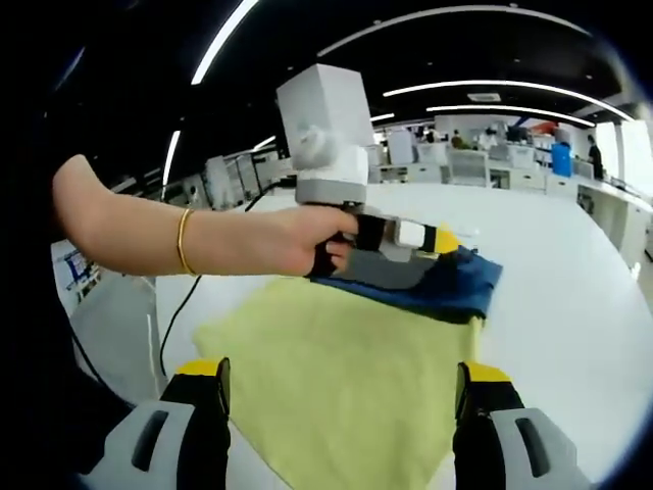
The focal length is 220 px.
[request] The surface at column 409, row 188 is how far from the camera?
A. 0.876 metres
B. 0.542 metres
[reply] A
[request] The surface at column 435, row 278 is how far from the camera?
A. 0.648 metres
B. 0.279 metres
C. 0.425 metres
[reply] B
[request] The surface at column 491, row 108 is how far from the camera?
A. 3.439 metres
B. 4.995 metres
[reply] A
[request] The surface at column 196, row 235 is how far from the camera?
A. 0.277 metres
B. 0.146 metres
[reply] B
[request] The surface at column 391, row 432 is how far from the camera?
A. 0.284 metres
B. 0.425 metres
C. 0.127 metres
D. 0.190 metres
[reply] C
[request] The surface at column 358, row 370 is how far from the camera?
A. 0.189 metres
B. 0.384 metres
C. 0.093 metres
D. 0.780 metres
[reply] A
